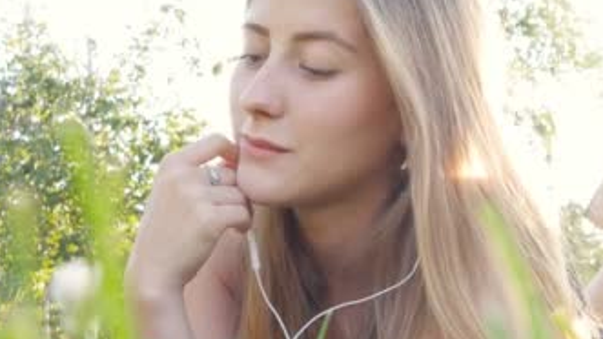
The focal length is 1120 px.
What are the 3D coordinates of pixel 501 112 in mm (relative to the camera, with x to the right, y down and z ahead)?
(623, -178, 3493)

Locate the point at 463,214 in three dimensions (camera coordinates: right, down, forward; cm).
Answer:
(44, 12, 302)

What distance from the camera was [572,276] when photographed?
156 inches

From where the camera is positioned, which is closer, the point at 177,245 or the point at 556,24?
the point at 177,245

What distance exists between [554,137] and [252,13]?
10.7 meters

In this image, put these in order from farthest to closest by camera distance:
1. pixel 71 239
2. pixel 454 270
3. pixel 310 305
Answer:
pixel 71 239 > pixel 310 305 > pixel 454 270

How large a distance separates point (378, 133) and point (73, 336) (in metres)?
2.87

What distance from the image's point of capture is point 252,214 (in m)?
3.45

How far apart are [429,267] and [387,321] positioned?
205mm

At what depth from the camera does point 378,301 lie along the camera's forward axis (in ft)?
10.1

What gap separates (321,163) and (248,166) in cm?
20

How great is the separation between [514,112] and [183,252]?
36.4 feet

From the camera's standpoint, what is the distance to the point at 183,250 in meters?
3.03

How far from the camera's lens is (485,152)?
3284 mm

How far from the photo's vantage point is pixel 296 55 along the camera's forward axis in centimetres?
307

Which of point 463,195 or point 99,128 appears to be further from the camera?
point 99,128

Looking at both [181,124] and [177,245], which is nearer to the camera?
[177,245]

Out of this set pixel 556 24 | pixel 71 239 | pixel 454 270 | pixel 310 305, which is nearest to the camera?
pixel 454 270

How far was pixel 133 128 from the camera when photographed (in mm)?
19227

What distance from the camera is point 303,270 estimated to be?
3471 mm

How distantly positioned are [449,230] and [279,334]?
58cm

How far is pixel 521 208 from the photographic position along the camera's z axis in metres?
3.18

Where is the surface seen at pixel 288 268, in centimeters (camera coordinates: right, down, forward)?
(-4, 30, 339)
